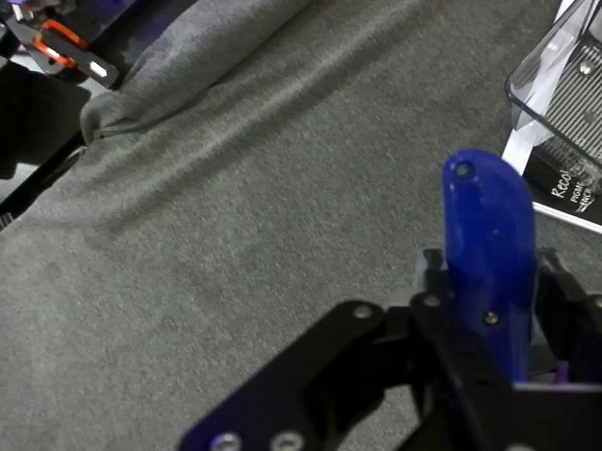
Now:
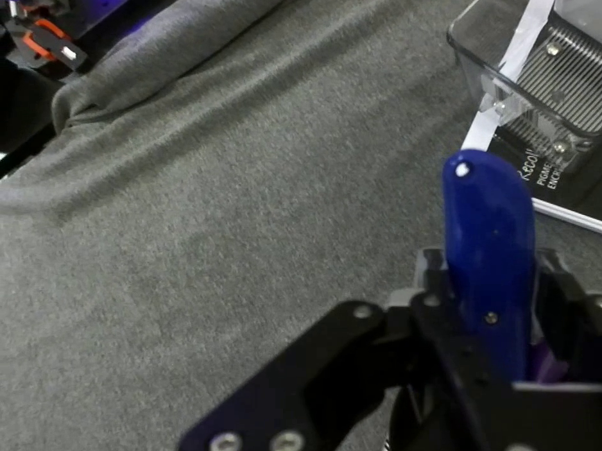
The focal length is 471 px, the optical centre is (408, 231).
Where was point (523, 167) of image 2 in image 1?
[558, 185]
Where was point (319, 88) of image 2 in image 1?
[355, 97]
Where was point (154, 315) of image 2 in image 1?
[223, 322]
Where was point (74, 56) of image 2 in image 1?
[104, 73]
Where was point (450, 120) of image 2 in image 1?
[486, 132]
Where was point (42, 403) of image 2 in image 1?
[130, 402]
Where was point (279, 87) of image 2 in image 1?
[315, 97]
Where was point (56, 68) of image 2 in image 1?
[73, 74]
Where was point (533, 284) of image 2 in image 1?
on the gripper
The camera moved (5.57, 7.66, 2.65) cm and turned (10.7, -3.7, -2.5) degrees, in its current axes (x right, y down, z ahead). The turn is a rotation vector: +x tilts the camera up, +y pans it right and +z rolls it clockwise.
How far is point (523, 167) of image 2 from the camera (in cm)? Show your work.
In image 1: (558, 185)
Lens distortion: small
With the camera's turn undone = (558, 185) rotated by (-10.7, 3.7, 2.5) degrees = (592, 281)
Shift in y = 281 - 167 = 114 px
Pixels from centre = 281 - 231 = 50 px
Depth = (focal length * move down - pixels from centre * move ahead) / shift = (471 * 7.66 - 50 * 2.65) / 114 = (3607.86 - 132.5) / 114 = 3475.36 / 114 = 30.5 cm
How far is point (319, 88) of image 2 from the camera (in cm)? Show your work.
In image 1: (355, 97)
Lens distortion: small
With the camera's turn undone = (355, 97) rotated by (-10.7, 3.7, 2.5) degrees = (391, 187)
Shift in y = 187 - 88 = 99 px
Pixels from centre = 187 - 231 = -44 px
Depth = (focal length * move down - pixels from centre * move ahead) / shift = (471 * 7.66 - (-44) * 2.65) / 99 = (3607.86 - (-116.6)) / 99 = 3724.46 / 99 = 37.6 cm
